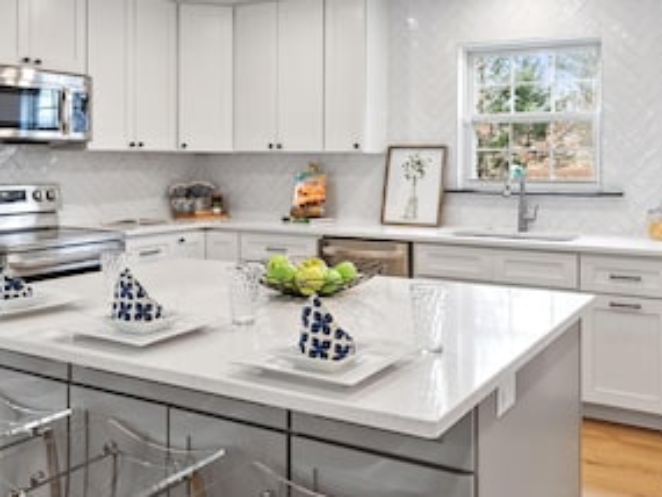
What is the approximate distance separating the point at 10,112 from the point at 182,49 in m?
1.51

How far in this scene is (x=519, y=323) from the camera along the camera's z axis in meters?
2.06

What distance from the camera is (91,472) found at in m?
2.31

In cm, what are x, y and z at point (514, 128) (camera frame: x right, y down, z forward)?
(119, -78, 468)

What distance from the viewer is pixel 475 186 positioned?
4765 mm

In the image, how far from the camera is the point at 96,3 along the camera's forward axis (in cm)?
464

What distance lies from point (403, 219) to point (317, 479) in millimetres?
3262

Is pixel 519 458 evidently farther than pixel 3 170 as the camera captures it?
No

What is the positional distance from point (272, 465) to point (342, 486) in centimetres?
20

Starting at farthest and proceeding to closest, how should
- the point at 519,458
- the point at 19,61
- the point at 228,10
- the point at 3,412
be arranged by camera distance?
the point at 228,10 → the point at 19,61 → the point at 3,412 → the point at 519,458

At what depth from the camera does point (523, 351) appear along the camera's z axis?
5.84 feet

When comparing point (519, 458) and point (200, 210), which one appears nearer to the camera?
point (519, 458)

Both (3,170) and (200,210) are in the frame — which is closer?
(3,170)

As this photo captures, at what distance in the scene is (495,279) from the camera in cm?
411

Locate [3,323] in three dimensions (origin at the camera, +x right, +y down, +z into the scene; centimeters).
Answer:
(-91, 20, 213)

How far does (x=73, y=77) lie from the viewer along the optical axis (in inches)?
177

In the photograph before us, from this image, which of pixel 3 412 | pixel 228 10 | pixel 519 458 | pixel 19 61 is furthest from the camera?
pixel 228 10

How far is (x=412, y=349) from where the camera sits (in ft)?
5.84

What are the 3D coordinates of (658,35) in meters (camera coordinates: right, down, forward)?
(1.89, -1.22, 4.06)

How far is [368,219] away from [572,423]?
298 cm

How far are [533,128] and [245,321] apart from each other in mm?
3092

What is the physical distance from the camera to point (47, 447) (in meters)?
2.28

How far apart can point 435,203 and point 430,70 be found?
2.95 feet
